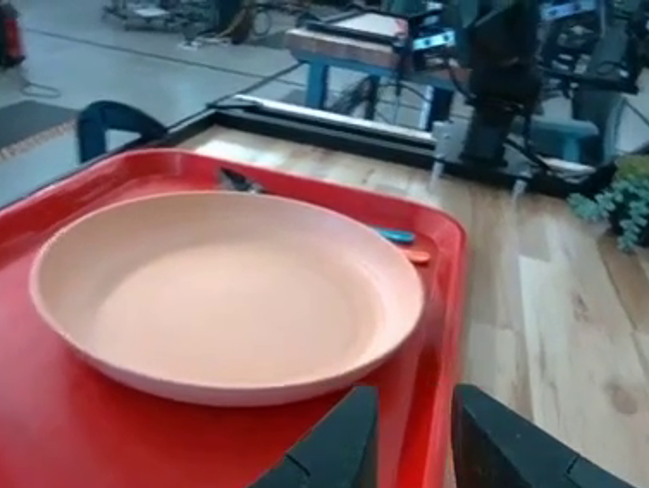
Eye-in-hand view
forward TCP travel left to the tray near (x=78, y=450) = 0.14 m
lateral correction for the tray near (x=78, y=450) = left
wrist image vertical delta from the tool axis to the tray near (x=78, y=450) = 0.10 m down
